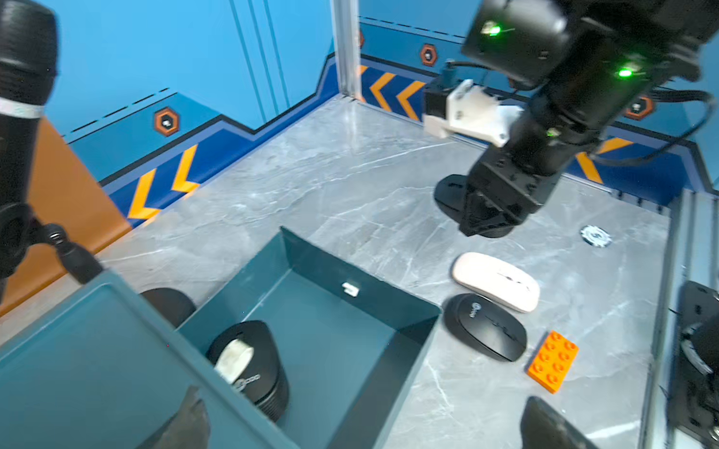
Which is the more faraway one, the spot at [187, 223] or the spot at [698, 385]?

spot at [187, 223]

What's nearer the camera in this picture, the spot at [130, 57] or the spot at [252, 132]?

spot at [130, 57]

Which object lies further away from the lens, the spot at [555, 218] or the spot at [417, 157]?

spot at [417, 157]

